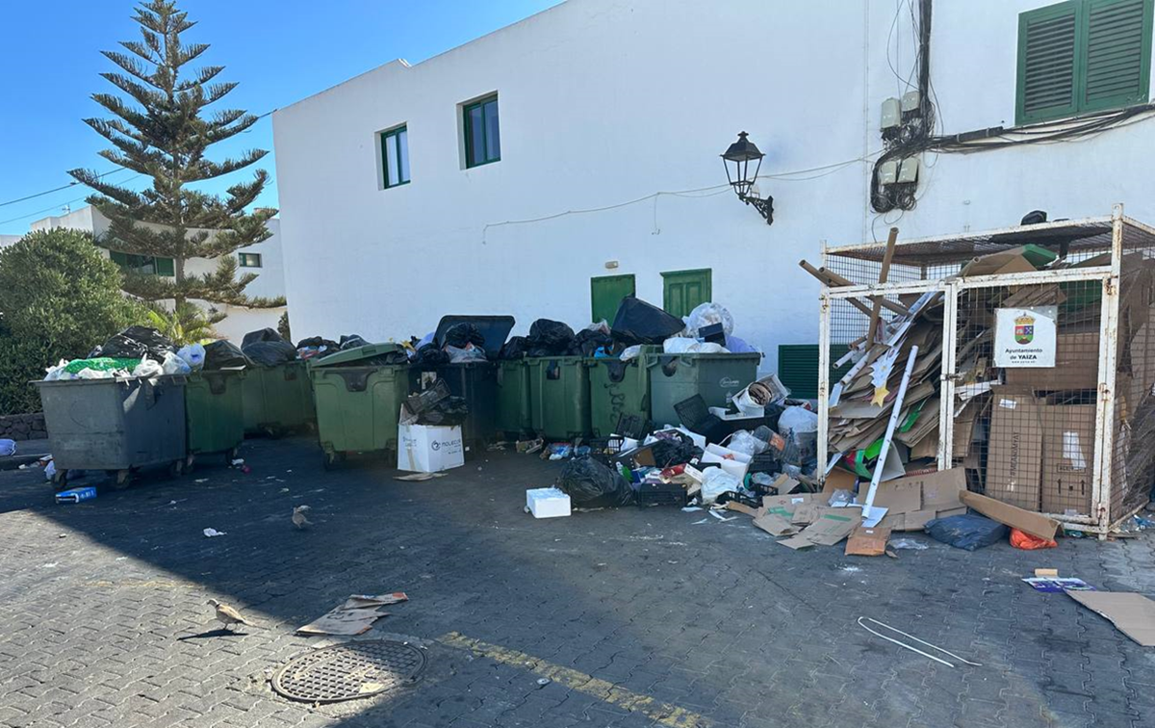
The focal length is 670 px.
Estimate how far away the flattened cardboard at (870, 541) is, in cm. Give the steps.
Endpoints: (846, 540), (887, 542)
True size ≈ 27.4 cm
Apparent size = √((887 - 846)² + (542 - 540)²) = 41 px
Depth = focal length × true size / apparent size = 670 × 27.4 / 41 = 447.8 cm
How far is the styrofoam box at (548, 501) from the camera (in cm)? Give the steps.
Endpoints: (526, 503), (571, 503)
True size ≈ 37.6 cm
Apparent size = 571 - 526 = 45 px
Depth = focal length × true size / apparent size = 670 × 37.6 / 45 = 559.8 cm
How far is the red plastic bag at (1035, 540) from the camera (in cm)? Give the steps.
Endpoints: (1009, 531), (1057, 545)
True size ≈ 32.4 cm
Apparent size = √((1057 - 1009)² + (545 - 531)²) = 50 px
Depth = focal length × true size / apparent size = 670 × 32.4 / 50 = 434.2 cm
